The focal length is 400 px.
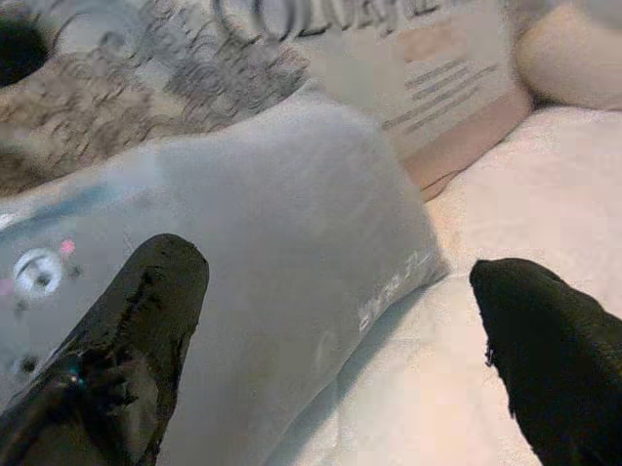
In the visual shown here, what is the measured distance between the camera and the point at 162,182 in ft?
0.824

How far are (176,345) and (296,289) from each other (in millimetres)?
201

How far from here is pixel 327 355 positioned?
0.300 meters

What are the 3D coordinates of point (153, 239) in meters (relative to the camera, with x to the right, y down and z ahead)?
(-0.037, 0.002, 0.093)

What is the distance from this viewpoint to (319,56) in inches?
18.01

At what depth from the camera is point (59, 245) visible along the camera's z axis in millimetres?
214

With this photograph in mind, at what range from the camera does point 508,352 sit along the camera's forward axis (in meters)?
0.088

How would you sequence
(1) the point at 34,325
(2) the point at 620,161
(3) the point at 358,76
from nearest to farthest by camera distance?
(1) the point at 34,325
(3) the point at 358,76
(2) the point at 620,161

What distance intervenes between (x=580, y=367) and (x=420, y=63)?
1.995ft

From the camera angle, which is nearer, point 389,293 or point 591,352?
point 591,352

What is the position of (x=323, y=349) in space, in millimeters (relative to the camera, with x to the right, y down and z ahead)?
(9, 87, 296)

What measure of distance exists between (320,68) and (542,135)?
550 mm

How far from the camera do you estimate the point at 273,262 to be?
0.271 m

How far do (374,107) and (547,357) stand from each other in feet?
1.629

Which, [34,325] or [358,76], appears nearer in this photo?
[34,325]

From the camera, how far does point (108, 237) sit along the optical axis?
22.4 cm

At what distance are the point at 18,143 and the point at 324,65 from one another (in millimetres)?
319

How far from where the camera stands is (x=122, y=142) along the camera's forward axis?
0.323 m

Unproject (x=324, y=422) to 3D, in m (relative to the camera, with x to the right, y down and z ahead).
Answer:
(0.010, 0.146, 0.307)

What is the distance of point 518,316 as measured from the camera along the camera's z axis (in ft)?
0.278

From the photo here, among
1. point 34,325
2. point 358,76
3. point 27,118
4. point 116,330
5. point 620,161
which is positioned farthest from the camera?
point 620,161

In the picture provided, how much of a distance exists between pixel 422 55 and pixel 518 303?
0.598 m
